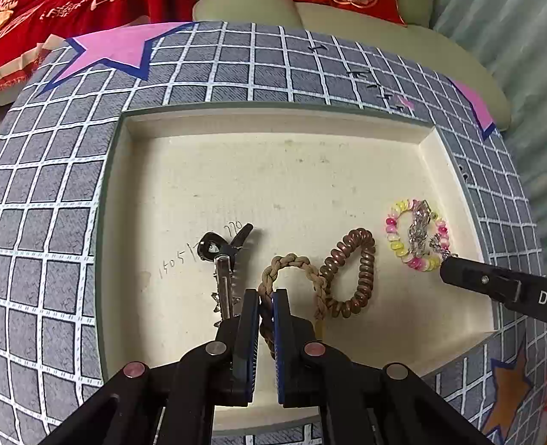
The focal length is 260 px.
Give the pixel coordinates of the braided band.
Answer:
[294,268]

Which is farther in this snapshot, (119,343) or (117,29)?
(117,29)

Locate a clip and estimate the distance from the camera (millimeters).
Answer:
(224,268), 141 millimeters

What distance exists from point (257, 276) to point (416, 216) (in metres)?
0.140

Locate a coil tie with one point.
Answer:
[352, 277]

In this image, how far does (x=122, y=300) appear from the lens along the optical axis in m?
0.142

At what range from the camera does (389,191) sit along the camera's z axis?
0.707 ft

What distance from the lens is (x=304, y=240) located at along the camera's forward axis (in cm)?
18.3

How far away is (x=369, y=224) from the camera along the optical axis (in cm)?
19.8

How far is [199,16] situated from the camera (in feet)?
1.328

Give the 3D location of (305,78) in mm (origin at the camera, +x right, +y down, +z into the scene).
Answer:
(36, -156, 256)

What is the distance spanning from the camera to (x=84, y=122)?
0.191m

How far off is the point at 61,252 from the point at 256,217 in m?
0.151

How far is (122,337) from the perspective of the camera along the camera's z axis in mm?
131

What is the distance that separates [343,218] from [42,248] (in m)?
0.237

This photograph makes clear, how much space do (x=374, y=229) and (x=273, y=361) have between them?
0.123 meters

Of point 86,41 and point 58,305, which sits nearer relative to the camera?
point 58,305

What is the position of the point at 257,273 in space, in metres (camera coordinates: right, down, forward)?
(-0.010, 0.033, 0.168)

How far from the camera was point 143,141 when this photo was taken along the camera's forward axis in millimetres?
188

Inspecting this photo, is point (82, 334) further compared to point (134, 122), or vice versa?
point (134, 122)
